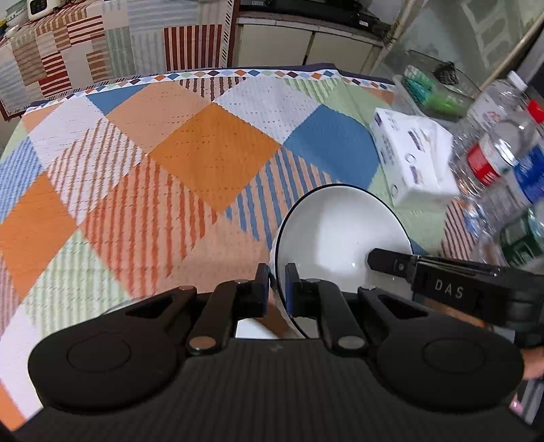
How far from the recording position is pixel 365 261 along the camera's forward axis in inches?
7.75

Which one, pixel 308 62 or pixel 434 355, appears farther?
pixel 308 62

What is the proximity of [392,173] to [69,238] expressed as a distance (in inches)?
15.46

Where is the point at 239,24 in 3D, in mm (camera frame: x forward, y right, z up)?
(860, -149, 787)

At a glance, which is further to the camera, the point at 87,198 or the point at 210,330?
the point at 87,198

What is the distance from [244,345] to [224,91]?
14.46 inches

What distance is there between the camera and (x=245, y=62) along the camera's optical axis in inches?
40.97

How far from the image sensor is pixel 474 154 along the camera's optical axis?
10.88 inches

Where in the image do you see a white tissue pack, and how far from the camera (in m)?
(411, 156), 0.272 m

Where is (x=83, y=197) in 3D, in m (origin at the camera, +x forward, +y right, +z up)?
(0.237, -0.225, 0.016)

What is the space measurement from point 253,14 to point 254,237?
3.423 ft

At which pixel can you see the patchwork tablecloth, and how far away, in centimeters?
(177, 159), 28.1 centimeters

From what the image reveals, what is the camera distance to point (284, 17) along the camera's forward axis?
87.5 centimetres

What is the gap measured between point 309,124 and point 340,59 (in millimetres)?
1037

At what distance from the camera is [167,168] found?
0.272 meters

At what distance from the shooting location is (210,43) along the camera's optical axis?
2.973 ft

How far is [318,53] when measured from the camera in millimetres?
1052

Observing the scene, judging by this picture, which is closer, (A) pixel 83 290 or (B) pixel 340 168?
(A) pixel 83 290

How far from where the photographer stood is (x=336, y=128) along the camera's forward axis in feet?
1.136
